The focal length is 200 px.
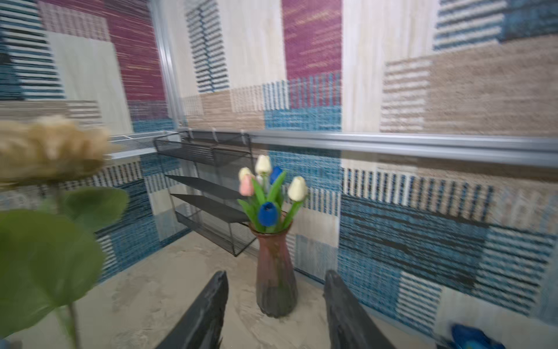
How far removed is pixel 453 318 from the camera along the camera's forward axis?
0.389 meters

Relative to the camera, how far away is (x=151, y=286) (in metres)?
0.565

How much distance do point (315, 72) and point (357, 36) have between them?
9.6 centimetres

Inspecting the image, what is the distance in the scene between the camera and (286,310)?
456mm

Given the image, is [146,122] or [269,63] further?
[146,122]

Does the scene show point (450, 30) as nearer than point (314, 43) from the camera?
Yes

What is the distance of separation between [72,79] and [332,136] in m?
0.718

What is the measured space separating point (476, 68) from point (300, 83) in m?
0.291

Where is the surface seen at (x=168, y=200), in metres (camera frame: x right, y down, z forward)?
(-0.440, 0.107, 0.801)

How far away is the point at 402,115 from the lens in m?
0.352

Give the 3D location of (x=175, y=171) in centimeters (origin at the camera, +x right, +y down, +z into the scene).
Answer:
(-41.3, -0.1, 81.2)

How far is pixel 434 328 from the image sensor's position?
414mm

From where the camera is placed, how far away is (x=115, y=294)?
54.8 centimetres

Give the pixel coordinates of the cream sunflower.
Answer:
(51, 147)

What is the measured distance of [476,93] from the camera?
0.291m

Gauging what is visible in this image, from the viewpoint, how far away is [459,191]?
338mm

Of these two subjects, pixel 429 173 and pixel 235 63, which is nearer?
pixel 429 173

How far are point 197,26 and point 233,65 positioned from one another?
0.176m
